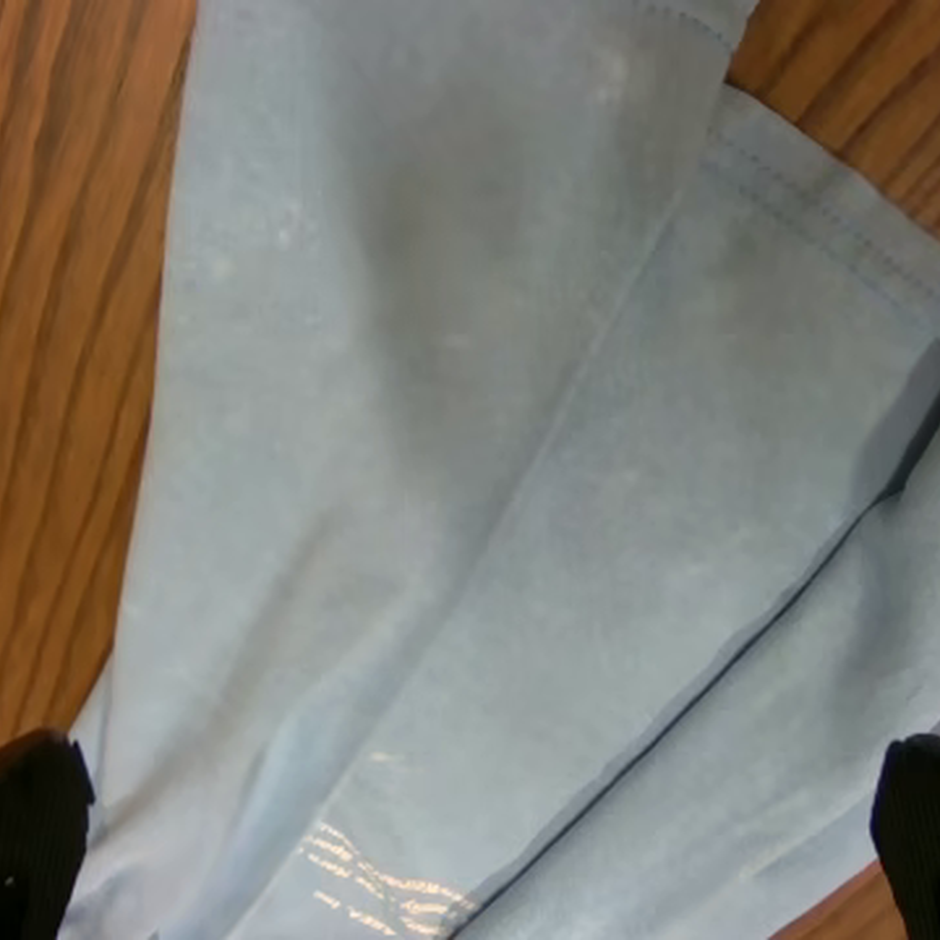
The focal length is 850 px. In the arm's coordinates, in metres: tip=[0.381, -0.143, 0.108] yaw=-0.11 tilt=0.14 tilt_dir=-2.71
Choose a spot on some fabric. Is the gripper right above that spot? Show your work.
Fabric: at (588, 549)
Going straight down, the gripper lands at: (542, 385)
Offset right in the picture ≈ 0.013 m
Offset up in the picture ≈ -0.044 m
Picture right, in the arm's axes = (cos(yaw), sin(yaw)) = (cos(-0.11), sin(-0.11)) = (0.994, -0.110)
Picture up, in the arm's axes = (-sin(yaw), cos(yaw)) = (0.110, 0.994)
Move = offset right * picture right + offset up * picture up = 0.013 * (0.994, -0.110) + (-0.044) * (0.110, 0.994) = (0.008, -0.045) m
Goal = tip + move = (0.381, -0.143) + (0.008, -0.045) = (0.389, -0.188) m
Distance to move = sqrt(0.008^2 + (-0.045)^2) = 0.046 m
Lined up (within 0.02 m)? 0.046 >= 0.02, so no
